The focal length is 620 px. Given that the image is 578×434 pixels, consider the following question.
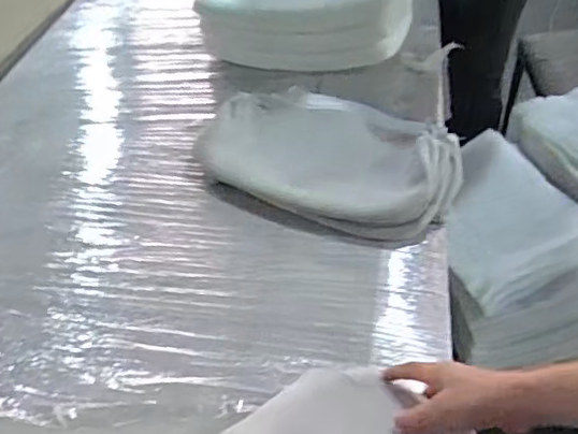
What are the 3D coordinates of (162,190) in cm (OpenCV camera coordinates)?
(-22.6, -4.7, 110.4)

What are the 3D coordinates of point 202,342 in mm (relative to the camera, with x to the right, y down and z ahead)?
(-119, 172, 846)

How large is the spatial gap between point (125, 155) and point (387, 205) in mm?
531

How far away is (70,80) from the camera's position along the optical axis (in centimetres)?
146.8

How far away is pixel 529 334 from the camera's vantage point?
131.6 centimetres

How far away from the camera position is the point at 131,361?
2.733 ft

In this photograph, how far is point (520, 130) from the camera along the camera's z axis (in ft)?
5.149

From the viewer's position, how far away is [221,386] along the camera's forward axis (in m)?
0.790

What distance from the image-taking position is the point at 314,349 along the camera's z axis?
82.1 cm

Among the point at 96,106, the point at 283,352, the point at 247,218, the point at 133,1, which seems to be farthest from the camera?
the point at 133,1

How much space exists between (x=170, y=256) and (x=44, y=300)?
0.648ft

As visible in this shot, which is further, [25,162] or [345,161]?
[25,162]

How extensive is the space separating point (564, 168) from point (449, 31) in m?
0.672

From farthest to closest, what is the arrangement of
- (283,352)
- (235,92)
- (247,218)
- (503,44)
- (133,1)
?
(503,44) → (133,1) → (235,92) → (247,218) → (283,352)

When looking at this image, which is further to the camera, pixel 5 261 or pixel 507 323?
pixel 507 323

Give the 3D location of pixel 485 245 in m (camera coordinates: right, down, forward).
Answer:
(0.427, 0.062, 1.342)

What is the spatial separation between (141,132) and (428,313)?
690mm

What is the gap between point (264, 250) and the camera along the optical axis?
3.162ft

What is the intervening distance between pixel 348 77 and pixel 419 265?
1.726ft

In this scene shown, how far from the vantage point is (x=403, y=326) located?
84.5cm

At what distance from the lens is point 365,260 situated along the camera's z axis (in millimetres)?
937

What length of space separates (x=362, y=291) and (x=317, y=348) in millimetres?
122

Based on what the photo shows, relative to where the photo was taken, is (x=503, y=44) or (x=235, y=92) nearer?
(x=235, y=92)
